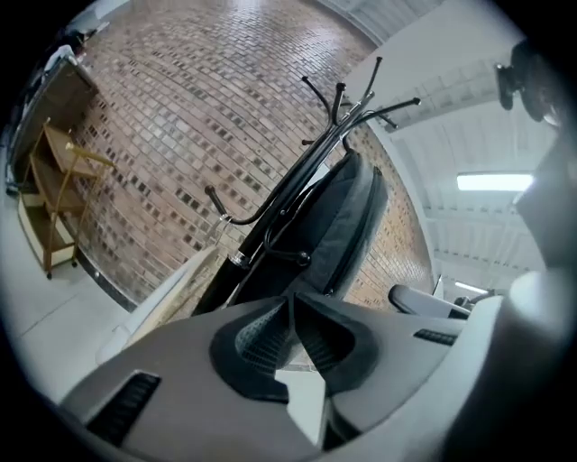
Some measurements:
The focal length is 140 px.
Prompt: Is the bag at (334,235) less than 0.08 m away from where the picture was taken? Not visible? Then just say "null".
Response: nope

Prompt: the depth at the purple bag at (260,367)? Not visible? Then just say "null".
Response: null

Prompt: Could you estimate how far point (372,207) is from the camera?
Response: 0.182 m

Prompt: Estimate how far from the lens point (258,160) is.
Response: 0.774 m

